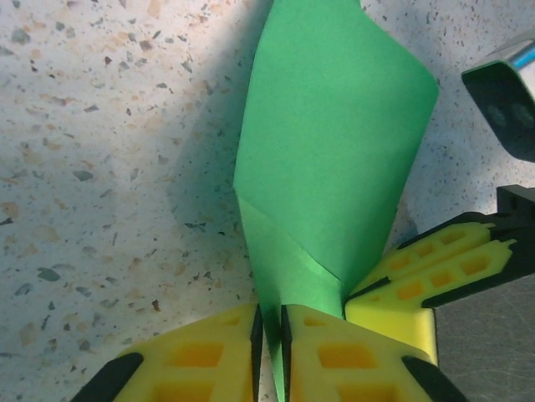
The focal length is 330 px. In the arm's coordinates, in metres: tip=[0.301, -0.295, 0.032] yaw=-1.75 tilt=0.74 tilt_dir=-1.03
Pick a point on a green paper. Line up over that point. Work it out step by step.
Green paper: pixel (340, 100)
Going straight down, the gripper lands at: (237, 301)
Offset right in the image: about 0.042 m
Offset up in the image: about 0.074 m
Image right, in the arm's axes = (cos(yaw), sin(yaw)) = (cos(-1.75), sin(-1.75)) = (-0.178, -0.984)
Image up, in the arm's axes = (-sin(yaw), cos(yaw)) = (0.984, -0.178)
Move = offset right * image right + offset up * image up = 0.042 * (-0.178, -0.984) + 0.074 * (0.984, -0.178) = (0.065, -0.054) m
Target = tip + move = (0.301, -0.295) + (0.065, -0.054) = (0.366, -0.349) m
Length of the move = sqrt(0.065^2 + (-0.054)^2) = 0.085 m
Lined up already (within 0.02 m)? 0.085 >= 0.02, so no
